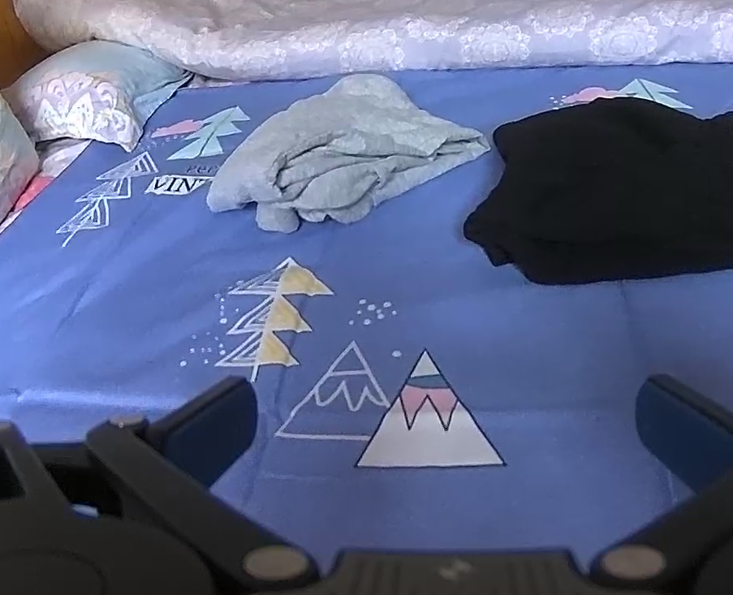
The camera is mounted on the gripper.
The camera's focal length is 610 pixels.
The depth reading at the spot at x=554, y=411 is 37.6 centimeters.
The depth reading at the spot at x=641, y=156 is 49.5 centimeters.
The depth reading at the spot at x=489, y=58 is 82.1 centimeters.
